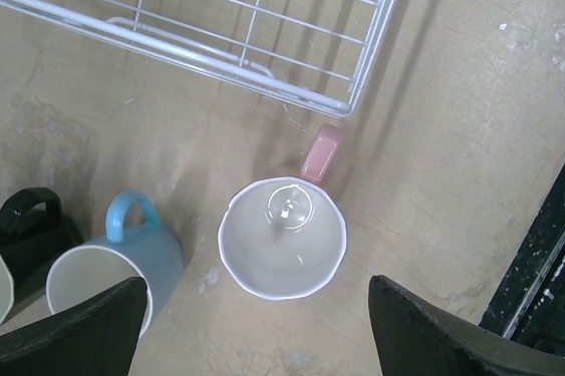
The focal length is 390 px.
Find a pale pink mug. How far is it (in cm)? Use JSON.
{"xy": [283, 229], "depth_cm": 36.5}
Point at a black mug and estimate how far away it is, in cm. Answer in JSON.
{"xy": [6, 251], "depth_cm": 27.9}
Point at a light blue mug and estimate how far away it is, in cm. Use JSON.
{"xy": [145, 251], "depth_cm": 29.8}
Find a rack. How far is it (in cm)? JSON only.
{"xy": [296, 40], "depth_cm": 32.5}
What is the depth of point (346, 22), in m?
0.318
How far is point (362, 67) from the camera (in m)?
0.325
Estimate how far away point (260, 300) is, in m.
0.386
